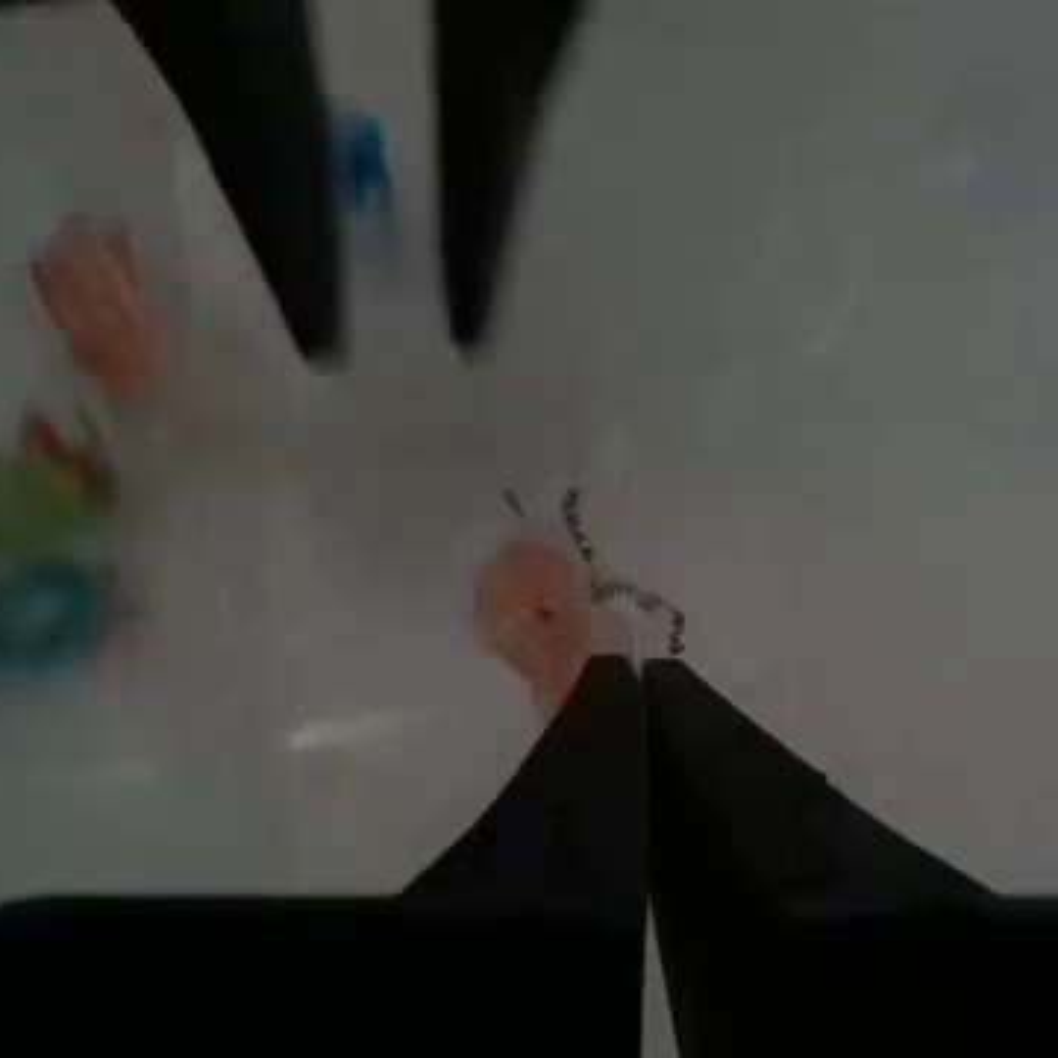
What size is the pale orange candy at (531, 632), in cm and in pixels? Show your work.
True size ≈ 4.0 cm
Endpoints: (531, 539), (531, 700)
Size in pixels = 700 − 539 = 161 px
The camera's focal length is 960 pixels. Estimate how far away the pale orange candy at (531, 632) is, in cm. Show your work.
Distance from the camera = focal length × true size ÷ size in pixels = 960 × 4.0 ÷ 161 = 23.9 cm
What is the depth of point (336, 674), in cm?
22.6
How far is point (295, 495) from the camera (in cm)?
24.0
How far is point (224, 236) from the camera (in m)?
0.262
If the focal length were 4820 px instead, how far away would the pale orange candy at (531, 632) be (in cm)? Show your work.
Distance from the camera = focal length × true size ÷ size in pixels = 4820 × 4.0 ÷ 161 = 119.8 cm
